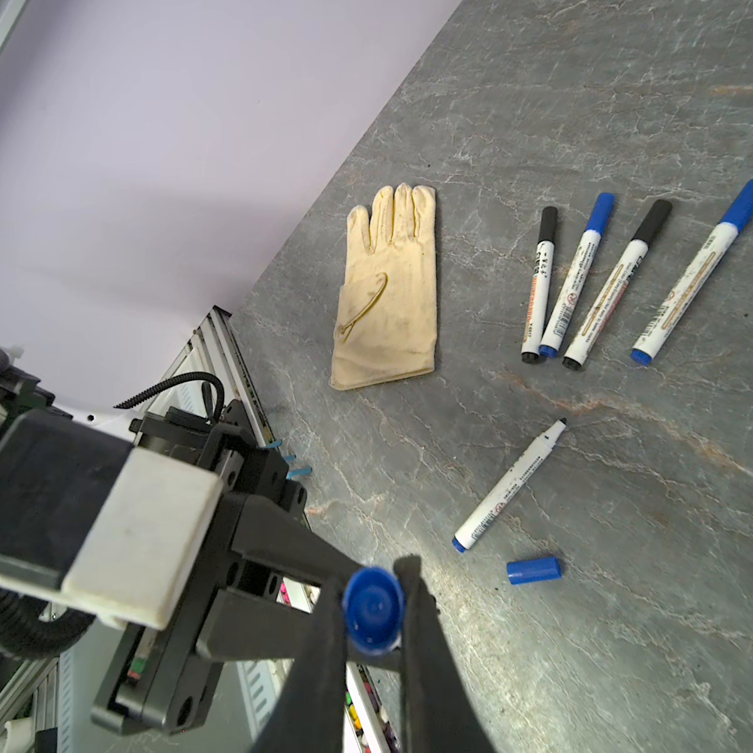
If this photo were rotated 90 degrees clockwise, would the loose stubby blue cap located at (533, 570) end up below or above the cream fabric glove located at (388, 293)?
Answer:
Below.
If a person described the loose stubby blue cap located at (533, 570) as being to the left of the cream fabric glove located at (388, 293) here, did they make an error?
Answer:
Yes.
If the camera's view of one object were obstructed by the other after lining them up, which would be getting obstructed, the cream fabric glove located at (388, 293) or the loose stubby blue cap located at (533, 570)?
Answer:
The cream fabric glove.
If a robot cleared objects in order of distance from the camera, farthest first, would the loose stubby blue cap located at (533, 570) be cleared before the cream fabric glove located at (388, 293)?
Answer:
No.
